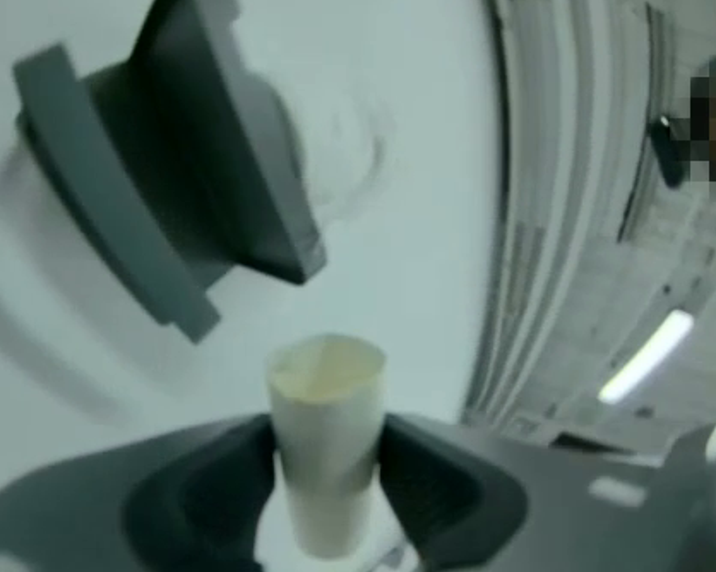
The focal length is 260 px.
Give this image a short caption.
Gripper holding a pale cup
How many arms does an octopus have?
An octopus has eight arms.
Compare the depth of the point at (x=216, y=285) and the tube at (x=324, y=417); which is closer to the camera? Reply in plain English.
Should be the tube at (x=324, y=417).
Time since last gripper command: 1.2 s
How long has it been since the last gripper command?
It has been 1.2 seconds since the last gripper command.
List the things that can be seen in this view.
There is a pale cup-like object, two dark gripper fingers, a dark grey angular fixture, a large pale surface, and a ceiling with a bright strip light.
Am I right that the point at (x=177, y=175) is closer to the camera than the point at (x=119, y=178), or not? Reply YES or NO.
NO.
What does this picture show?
A dark gripper holds a whitish cup-like object near a pale surface with a dark grey block-shaped fixture, with a ceiling and a lit strip light off to the right.
